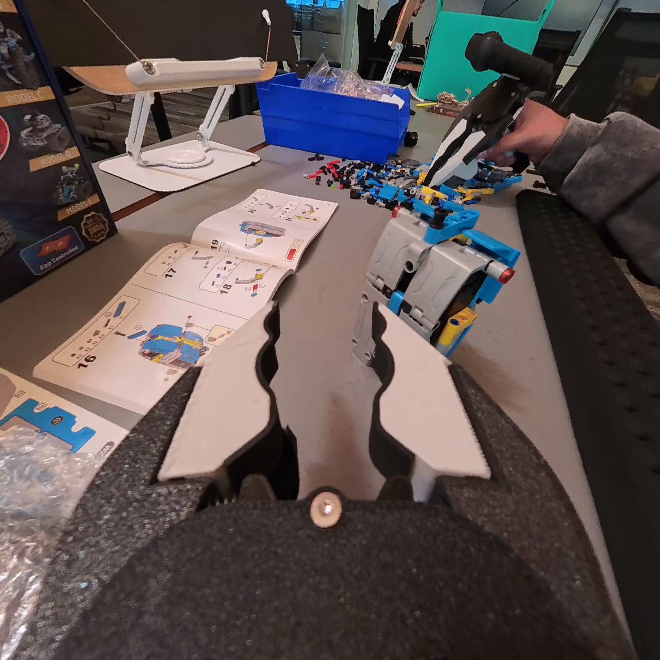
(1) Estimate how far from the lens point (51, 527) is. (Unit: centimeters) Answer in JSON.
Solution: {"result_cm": 11.1}
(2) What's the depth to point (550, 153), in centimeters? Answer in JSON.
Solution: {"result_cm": 40.8}
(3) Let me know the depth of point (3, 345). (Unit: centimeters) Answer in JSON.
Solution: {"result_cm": 20.9}
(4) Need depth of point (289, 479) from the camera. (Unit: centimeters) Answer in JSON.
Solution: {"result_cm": 16.5}
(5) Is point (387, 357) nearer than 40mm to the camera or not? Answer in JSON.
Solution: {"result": false}
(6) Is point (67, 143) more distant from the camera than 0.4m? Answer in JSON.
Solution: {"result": false}
